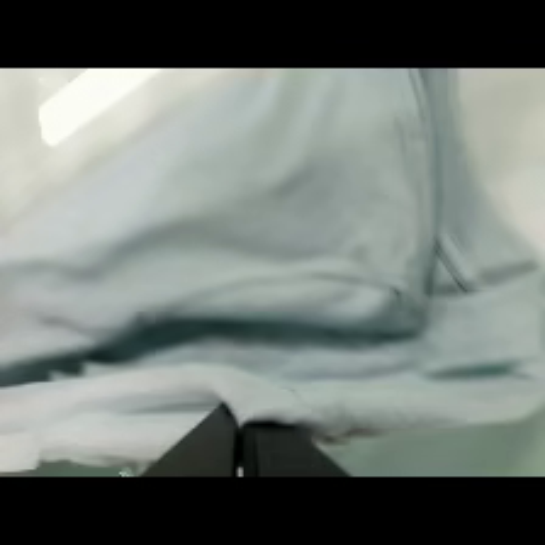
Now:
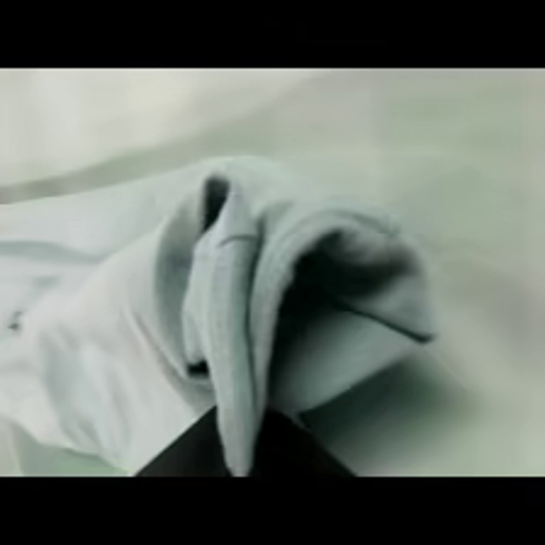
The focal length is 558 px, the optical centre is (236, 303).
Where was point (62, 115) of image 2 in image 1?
[130, 97]
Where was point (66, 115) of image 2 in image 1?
[135, 95]
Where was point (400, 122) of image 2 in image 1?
out of view
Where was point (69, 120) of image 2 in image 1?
[137, 97]
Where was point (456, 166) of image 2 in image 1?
out of view
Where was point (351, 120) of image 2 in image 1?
out of view
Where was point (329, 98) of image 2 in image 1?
out of view
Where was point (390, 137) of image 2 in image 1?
out of view
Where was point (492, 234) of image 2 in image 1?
out of view
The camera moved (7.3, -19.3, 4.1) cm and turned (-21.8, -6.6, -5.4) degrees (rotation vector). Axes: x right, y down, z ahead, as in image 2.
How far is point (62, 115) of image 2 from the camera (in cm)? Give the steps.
In image 1: (130, 97)
Lens distortion: small
With the camera's turn undone = (130, 97) rotated by (21.8, 6.6, 5.4) degrees = (213, -203)
Shift in y = -203 − 115 = -318 px
Pixels from centre = -203 − 303 = -506 px
Depth = (focal length × move down − pixels from centre × move ahead) ÷ shift = (558 × (-19.3) − (-506) × 4.1) ÷ (-318) = (-10769.4 − (-2074.6)) ÷ (-318) = -8694.8 ÷ (-318) = 27.3 cm
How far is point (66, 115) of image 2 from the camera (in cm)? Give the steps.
In image 1: (135, 95)
Lens distortion: small
With the camera's turn undone = (135, 95) rotated by (21.8, 6.6, 5.4) degrees = (220, -206)
Shift in y = -206 − 115 = -321 px
Pixels from centre = -206 − 303 = -509 px
Depth = (focal length × move down − pixels from centre × move ahead) ÷ shift = (558 × (-19.3) − (-509) × 4.1) ÷ (-321) = (-10769.4 − (-2086.9)) ÷ (-321) = -8682.5 ÷ (-321) = 27.0 cm
